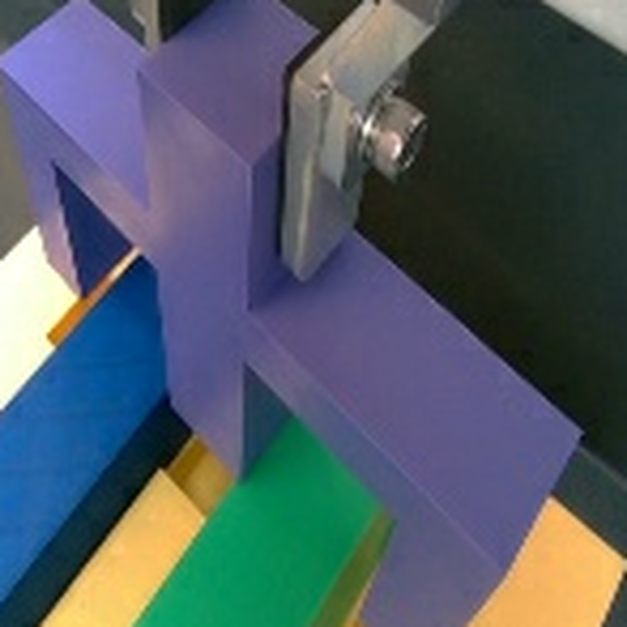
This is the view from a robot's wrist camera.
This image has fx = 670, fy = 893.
The spot at (253, 577): less than 10 in from camera? yes
When you look at this photo, can you tell me which of the two, the spot at (95, 569) or the spot at (304, 159), is positioned farther away from the camera that took it? spot at (95, 569)
How far is the spot at (351, 373) from where the picture was taken, in inches? 5.7
What distance is the spot at (590, 501) from the camera at, in inches? 11.6
camera-to-spot at (522, 223) minus camera-to-spot at (87, 206), in inches? 2.8
Measure the straight-line distance from the spot at (522, 223) to the spot at (590, 501). Report lengths in inches. 3.6
Please estimate how far the spot at (253, 577) lies from the spot at (87, 206). Report lengths in inches. 4.0
